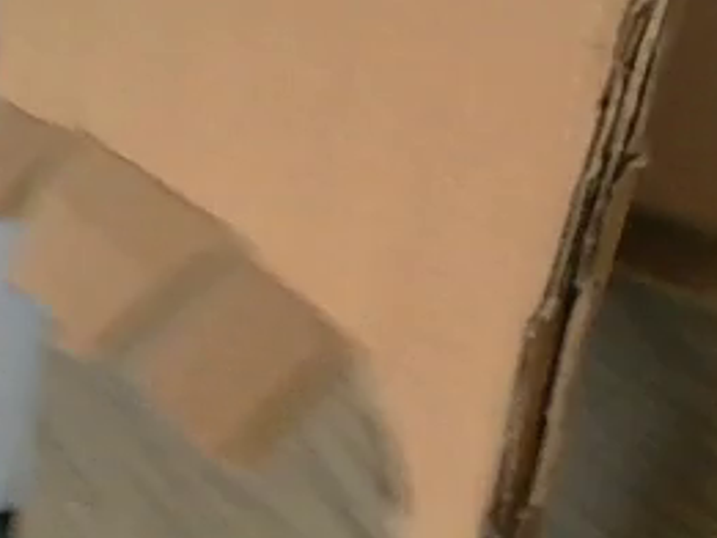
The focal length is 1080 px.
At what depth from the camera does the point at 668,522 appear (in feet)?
0.73

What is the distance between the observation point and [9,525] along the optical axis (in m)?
0.65

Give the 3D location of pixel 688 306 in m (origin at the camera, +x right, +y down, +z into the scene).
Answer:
(0.069, 0.008, 0.219)

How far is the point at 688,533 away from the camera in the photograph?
0.714ft

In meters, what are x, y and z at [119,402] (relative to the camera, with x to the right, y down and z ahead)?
(-0.104, 0.059, 0.485)

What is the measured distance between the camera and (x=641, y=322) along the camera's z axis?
0.752 ft

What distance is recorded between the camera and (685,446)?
0.717 ft

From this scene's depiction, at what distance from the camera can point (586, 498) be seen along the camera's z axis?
0.795ft

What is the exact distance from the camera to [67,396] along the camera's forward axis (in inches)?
21.36

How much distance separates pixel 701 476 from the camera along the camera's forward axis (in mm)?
215

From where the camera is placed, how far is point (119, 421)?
19.06 inches
